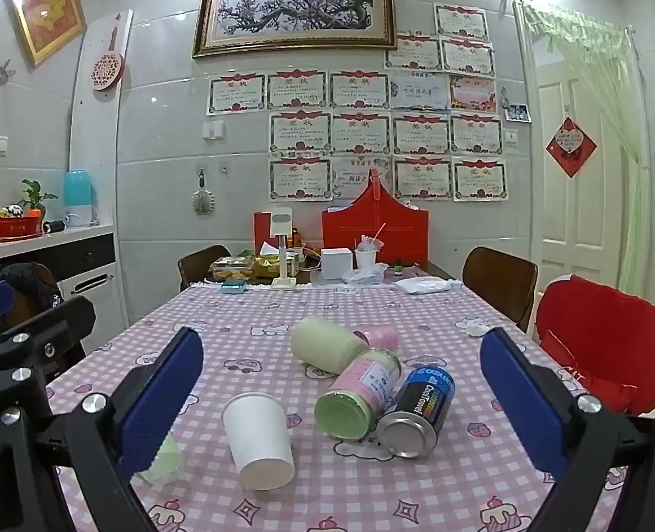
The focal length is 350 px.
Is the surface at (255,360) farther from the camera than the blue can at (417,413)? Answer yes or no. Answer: yes
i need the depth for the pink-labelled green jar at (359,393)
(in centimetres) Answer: 36.3
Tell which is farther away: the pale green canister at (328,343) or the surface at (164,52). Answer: surface at (164,52)
